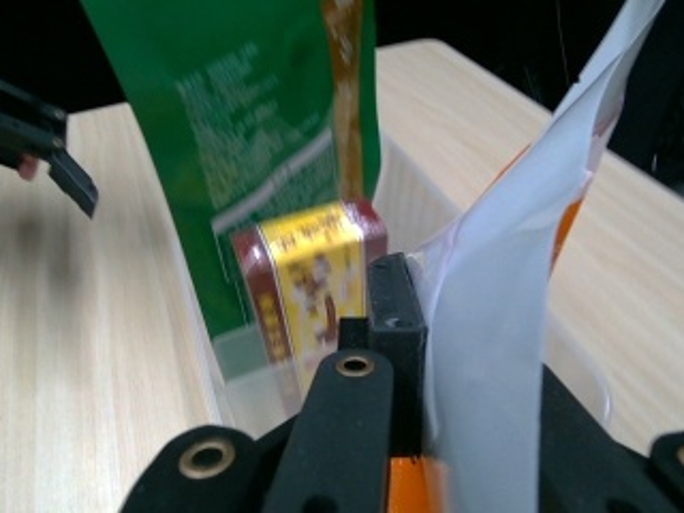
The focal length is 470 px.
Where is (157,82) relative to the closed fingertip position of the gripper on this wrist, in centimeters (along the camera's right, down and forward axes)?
(-6.9, -5.9, 2.9)

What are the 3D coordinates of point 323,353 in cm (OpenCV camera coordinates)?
(-0.8, 4.6, 22.1)

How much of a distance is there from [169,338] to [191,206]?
163mm

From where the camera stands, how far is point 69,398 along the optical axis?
279 millimetres

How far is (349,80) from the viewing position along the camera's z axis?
234 millimetres

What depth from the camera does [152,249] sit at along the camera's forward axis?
1.197 feet

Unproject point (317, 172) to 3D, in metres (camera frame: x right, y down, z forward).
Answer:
(-0.012, -0.041, 0.227)

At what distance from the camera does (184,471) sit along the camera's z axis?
0.055 meters

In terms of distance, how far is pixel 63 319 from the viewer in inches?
12.62

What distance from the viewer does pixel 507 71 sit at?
142.1 centimetres

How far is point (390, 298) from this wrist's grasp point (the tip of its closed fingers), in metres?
0.024

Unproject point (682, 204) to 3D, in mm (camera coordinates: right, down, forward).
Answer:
(286, -44, 375)

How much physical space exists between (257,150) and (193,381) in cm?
16.2

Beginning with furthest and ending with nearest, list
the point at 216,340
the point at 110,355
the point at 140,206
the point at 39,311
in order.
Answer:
the point at 140,206
the point at 39,311
the point at 110,355
the point at 216,340

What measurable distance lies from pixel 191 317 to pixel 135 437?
0.082m

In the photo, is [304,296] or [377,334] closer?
[377,334]

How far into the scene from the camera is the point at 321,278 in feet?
0.611

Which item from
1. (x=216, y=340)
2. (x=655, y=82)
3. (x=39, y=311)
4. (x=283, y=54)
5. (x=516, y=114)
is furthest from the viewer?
(x=655, y=82)

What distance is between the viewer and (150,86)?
5.49 inches

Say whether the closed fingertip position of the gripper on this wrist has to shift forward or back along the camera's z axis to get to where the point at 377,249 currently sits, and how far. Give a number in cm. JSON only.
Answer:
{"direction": "forward", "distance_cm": 7.7}

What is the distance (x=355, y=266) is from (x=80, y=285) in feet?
0.816

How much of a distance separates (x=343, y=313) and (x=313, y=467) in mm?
153

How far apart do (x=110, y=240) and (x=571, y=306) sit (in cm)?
34.8

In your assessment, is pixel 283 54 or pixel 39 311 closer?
pixel 283 54

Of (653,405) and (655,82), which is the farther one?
(655,82)

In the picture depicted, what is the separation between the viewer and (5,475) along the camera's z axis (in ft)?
0.820

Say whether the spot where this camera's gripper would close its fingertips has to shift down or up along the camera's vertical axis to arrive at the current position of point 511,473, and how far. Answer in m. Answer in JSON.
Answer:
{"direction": "down", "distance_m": 0.019}
